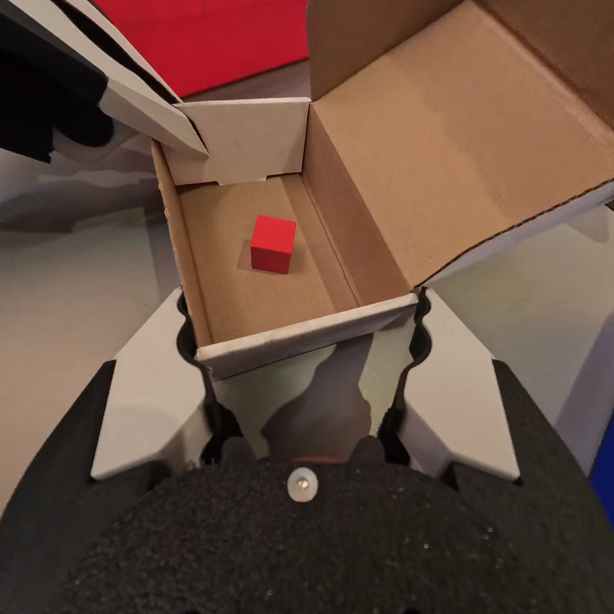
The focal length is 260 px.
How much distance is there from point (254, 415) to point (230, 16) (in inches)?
11.91

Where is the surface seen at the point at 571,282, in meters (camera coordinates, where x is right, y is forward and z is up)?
(0.229, 0.223, 0.021)

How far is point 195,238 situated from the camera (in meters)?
0.176

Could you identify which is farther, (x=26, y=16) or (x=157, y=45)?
(x=157, y=45)

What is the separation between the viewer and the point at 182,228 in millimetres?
162

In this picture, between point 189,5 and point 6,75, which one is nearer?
point 6,75

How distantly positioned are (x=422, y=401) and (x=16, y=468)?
0.177 m

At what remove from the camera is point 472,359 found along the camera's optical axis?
0.083 metres

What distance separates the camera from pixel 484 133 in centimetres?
12.9

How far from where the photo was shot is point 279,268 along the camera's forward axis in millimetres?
170

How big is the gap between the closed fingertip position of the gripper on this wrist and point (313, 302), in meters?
0.023

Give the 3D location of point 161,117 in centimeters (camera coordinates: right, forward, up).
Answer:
(-7.8, 13.8, 10.2)

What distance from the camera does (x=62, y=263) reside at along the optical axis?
0.158m

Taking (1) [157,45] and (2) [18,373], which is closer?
(2) [18,373]

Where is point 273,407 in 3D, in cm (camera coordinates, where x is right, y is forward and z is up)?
(-1.9, 14.5, -5.7)

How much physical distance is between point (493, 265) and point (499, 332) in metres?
0.061

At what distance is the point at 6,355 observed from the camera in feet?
0.440

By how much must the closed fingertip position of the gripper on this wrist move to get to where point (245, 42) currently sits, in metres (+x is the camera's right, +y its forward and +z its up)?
(-0.054, 0.079, 0.222)

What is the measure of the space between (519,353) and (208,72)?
1.127ft

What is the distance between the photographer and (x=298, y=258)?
0.182 metres

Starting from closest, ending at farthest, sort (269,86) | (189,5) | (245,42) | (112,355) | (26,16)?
1. (26,16)
2. (112,355)
3. (189,5)
4. (245,42)
5. (269,86)

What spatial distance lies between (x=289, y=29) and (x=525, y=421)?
1.172 feet

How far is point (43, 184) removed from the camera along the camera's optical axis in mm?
177

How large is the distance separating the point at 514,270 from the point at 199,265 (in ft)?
0.822

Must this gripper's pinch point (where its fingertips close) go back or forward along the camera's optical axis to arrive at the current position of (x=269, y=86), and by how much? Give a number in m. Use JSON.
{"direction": "forward", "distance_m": 0.111}

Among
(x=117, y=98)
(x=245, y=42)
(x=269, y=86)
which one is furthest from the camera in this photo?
(x=269, y=86)

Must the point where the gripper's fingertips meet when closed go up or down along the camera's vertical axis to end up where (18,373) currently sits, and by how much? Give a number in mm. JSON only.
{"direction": "down", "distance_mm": 49}
